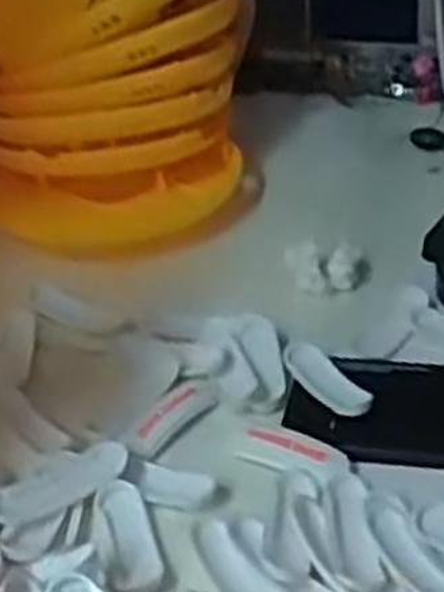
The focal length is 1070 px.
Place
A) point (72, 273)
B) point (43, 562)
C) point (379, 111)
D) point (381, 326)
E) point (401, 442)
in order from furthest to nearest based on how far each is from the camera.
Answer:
point (379, 111) > point (72, 273) > point (381, 326) > point (401, 442) > point (43, 562)

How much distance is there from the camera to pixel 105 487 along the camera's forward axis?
0.524m

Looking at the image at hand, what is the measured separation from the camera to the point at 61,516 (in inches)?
20.27

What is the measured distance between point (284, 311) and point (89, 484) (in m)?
0.191

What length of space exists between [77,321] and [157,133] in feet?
0.493

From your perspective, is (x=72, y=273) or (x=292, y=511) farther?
(x=72, y=273)

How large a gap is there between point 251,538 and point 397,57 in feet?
1.713

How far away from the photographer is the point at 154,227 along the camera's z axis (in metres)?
0.737

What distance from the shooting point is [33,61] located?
0.709m

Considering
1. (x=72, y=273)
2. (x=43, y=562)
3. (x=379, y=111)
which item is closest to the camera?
(x=43, y=562)

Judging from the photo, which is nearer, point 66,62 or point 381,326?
point 381,326

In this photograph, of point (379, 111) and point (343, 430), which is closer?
point (343, 430)

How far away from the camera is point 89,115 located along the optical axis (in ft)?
2.346

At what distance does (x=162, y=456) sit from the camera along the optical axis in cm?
54.7

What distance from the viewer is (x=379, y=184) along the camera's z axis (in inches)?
32.02

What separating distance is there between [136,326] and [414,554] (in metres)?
0.239

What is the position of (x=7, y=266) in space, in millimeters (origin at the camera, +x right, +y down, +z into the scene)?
(-134, -18, 683)

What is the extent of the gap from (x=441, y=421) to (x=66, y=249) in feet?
0.979

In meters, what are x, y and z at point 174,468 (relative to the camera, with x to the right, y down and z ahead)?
(-0.024, 0.087, 0.539)

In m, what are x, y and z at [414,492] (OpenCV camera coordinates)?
(0.093, 0.095, 0.506)

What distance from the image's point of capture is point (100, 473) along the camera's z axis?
529mm

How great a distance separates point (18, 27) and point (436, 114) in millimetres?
333

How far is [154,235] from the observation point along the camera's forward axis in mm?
734
